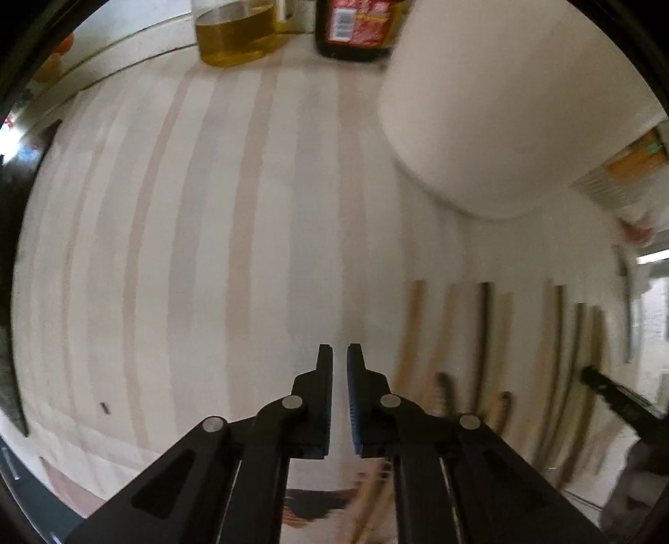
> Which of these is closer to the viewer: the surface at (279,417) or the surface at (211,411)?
surface at (279,417)
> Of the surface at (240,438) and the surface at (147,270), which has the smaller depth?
surface at (240,438)
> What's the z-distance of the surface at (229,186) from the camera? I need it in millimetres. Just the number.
144
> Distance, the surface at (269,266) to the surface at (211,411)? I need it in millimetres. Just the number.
97
